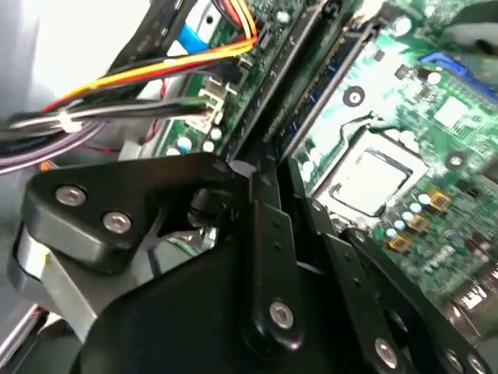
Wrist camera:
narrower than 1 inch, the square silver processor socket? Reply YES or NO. NO.
